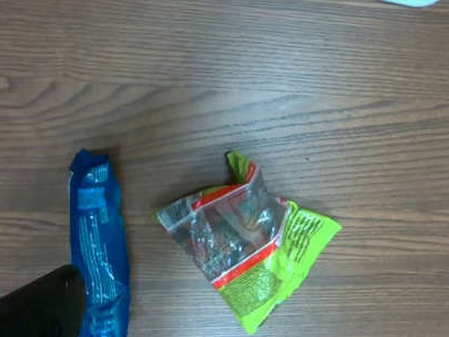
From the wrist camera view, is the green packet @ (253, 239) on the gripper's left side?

Yes

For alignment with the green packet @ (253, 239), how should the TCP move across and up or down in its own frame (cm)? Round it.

Go 1 cm left and 14 cm down.

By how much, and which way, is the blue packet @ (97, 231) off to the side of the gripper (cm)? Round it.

About 15 cm left.

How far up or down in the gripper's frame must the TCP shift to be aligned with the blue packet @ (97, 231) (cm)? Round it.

It's 12 cm down.

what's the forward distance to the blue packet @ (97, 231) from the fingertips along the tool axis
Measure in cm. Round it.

Still 17 cm.

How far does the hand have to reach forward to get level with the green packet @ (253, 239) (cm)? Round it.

It's 19 cm.

